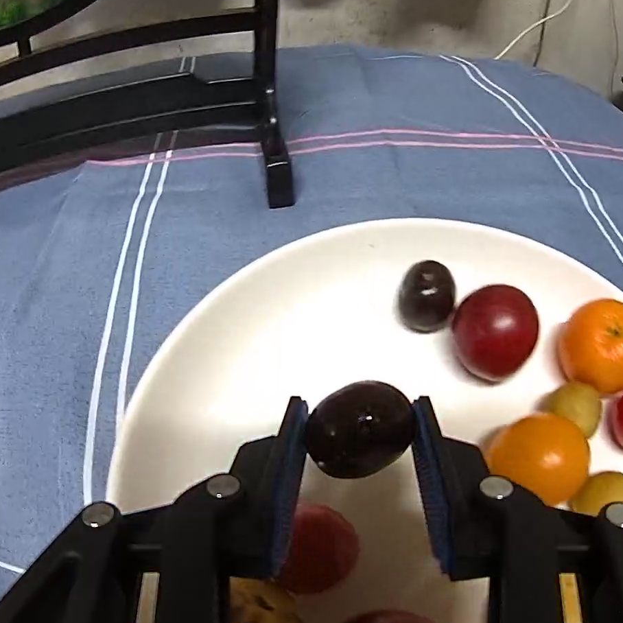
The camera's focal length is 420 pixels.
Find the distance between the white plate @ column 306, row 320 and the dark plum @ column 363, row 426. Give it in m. Roughly 0.085 m.
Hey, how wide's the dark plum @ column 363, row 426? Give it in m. Roughly 0.030 m.
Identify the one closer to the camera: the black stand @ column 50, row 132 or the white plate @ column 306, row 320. The white plate.
